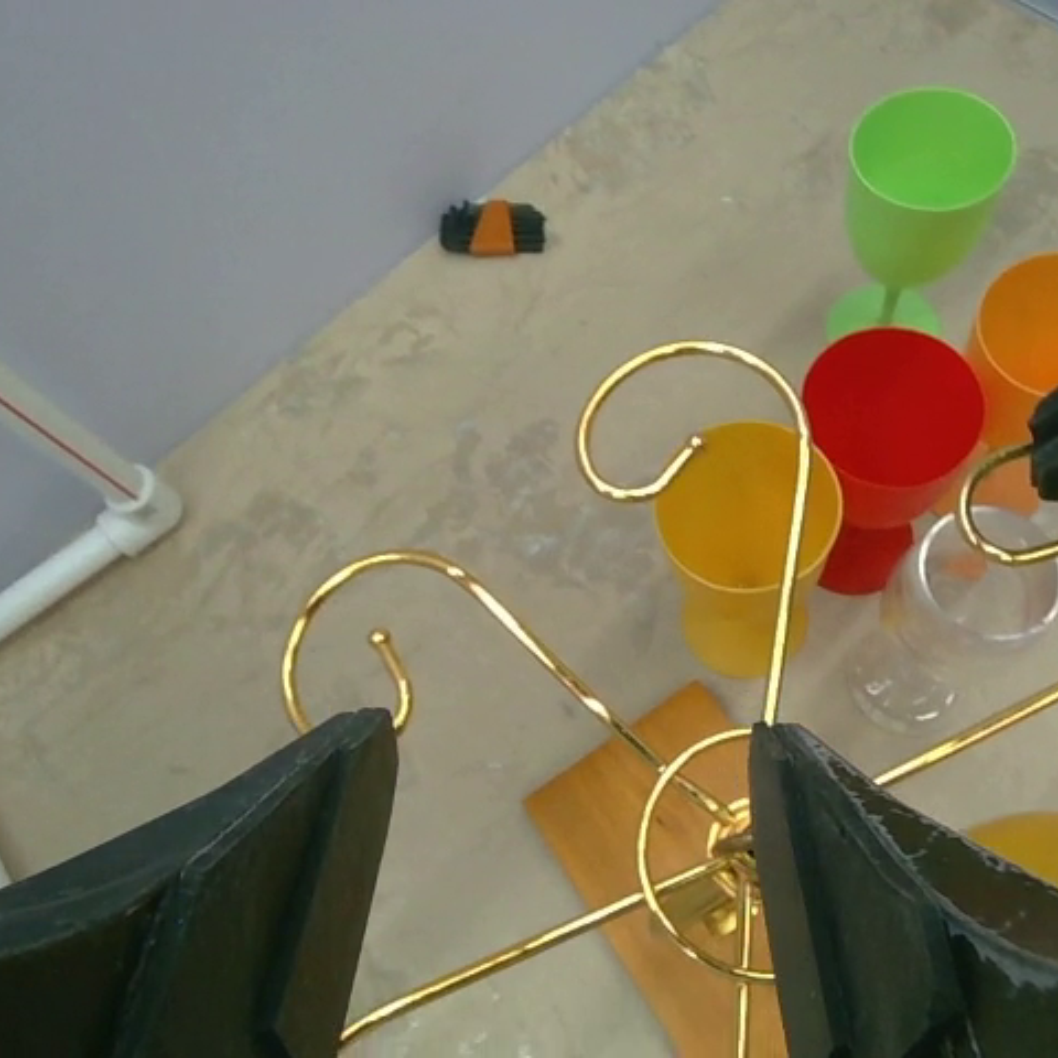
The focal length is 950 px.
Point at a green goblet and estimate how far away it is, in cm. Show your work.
Location: (931, 142)
Edges: (846, 208), (986, 226)
Apparent size = sqrt((986 - 846)^2 + (226 - 208)^2) = 141 px
Actual size: about 7.2 cm
Depth = focal length * actual size / apparent size = 950 * 7.2 / 141 = 48.5 cm
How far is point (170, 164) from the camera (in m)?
0.524
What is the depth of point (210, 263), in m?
0.584
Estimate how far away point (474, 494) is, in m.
0.619
